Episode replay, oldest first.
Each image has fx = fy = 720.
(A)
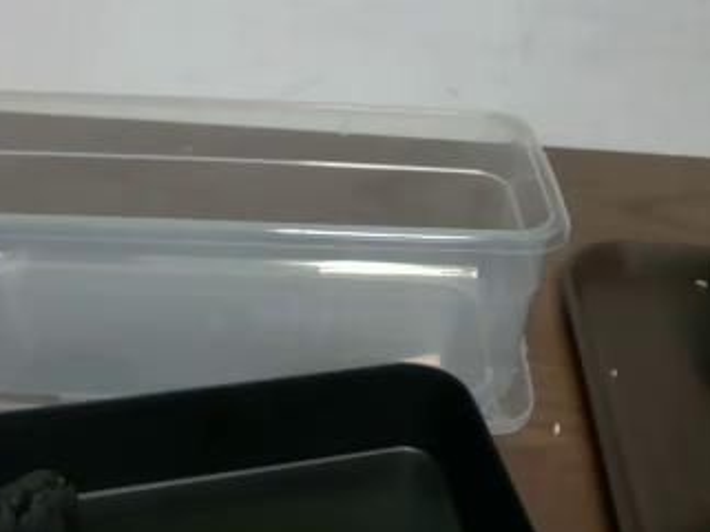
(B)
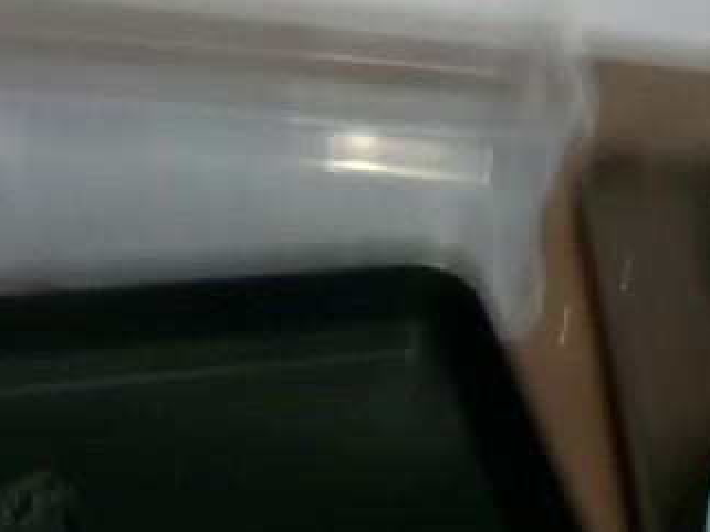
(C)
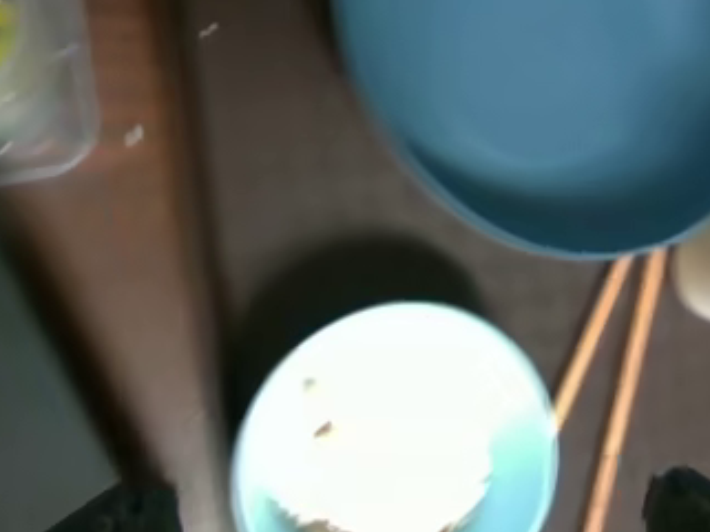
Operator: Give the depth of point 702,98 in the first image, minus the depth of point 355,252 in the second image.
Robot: 23.5 centimetres
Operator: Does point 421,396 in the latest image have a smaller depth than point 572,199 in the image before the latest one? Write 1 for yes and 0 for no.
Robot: 1
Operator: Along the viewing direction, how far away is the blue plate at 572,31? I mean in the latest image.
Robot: approximately 32.2 centimetres
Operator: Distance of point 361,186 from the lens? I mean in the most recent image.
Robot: approximately 30.3 centimetres
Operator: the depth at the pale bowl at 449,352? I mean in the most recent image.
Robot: approximately 28.3 centimetres
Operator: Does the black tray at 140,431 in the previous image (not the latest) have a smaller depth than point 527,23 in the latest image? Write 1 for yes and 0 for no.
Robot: 1
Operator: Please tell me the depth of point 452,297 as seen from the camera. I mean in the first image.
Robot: approximately 29.9 centimetres
